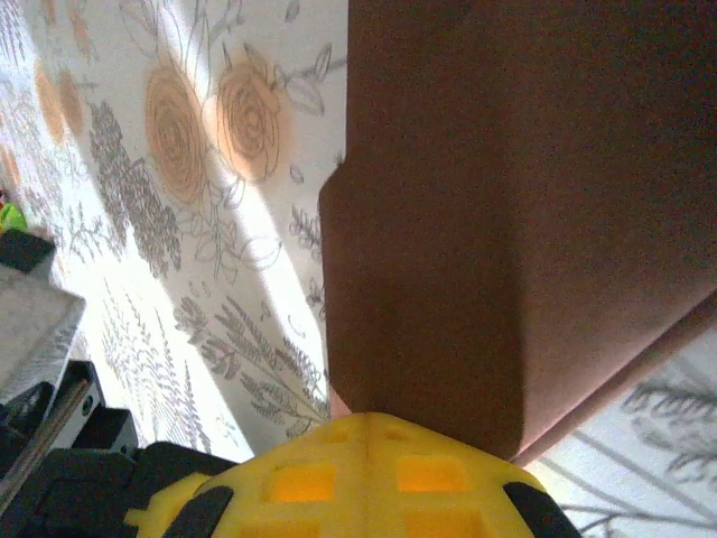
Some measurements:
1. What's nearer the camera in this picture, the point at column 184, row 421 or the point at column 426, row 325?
The point at column 426, row 325.
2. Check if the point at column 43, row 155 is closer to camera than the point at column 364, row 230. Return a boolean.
False
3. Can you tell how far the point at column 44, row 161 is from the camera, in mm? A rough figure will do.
268 millimeters.
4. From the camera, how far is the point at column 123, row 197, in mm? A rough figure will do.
176 millimeters.
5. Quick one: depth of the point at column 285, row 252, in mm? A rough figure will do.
102 millimeters.
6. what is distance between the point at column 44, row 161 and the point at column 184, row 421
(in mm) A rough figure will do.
192 millimeters.
